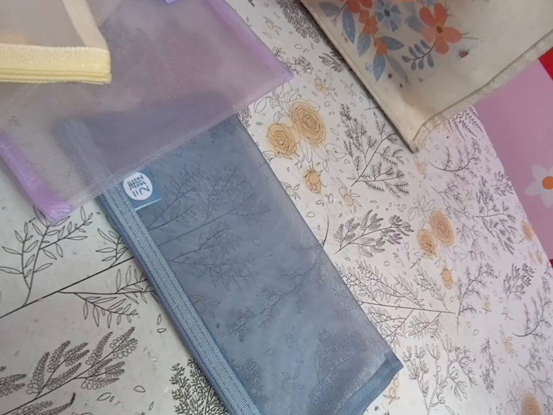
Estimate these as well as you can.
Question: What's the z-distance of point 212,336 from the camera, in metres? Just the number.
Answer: 0.216

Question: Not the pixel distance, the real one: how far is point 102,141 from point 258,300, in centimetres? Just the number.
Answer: 12.4

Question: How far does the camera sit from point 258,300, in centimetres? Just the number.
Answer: 24.2

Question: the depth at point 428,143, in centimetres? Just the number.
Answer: 45.3

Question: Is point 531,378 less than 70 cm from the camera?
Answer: Yes

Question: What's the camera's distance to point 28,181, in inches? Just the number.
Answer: 7.6

